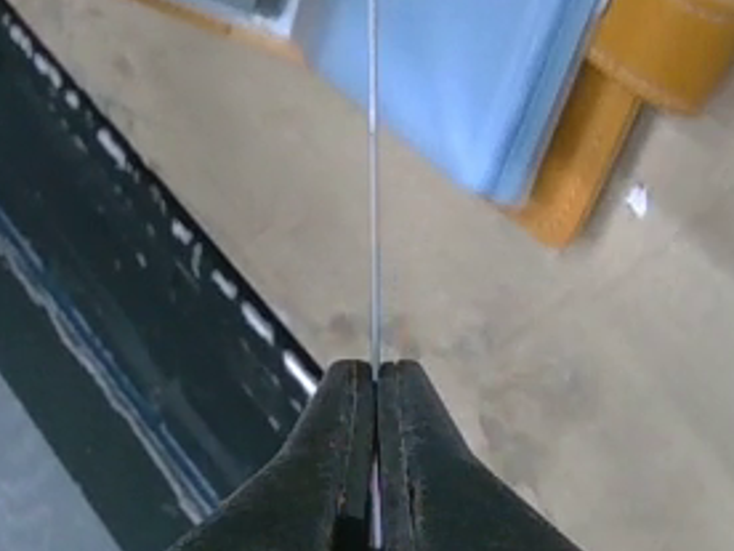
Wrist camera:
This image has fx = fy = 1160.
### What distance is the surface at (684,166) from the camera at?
I'd say 0.216 m.

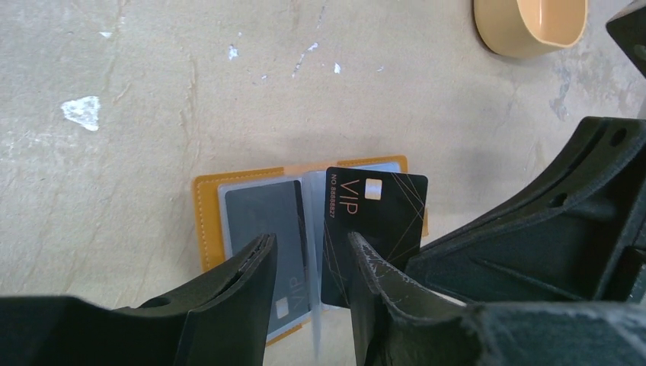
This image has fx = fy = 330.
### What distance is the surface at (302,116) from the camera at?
I'd say 0.216 m.

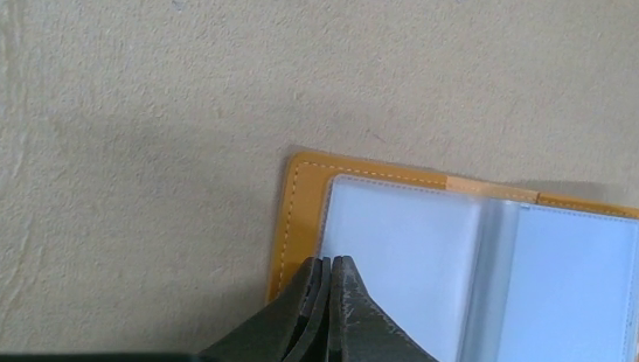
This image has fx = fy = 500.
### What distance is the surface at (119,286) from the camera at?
I'd say 0.135 m.

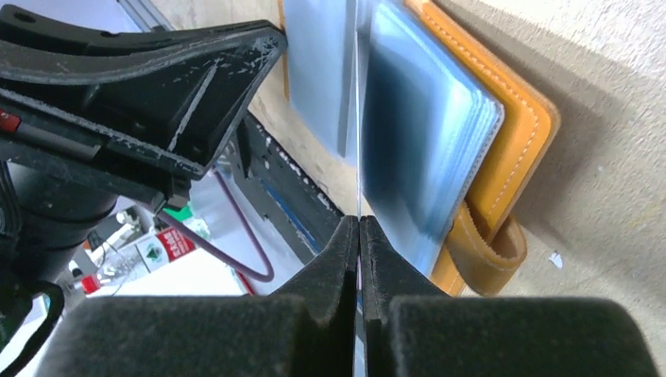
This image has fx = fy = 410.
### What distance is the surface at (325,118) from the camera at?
I'd say 0.207 m.

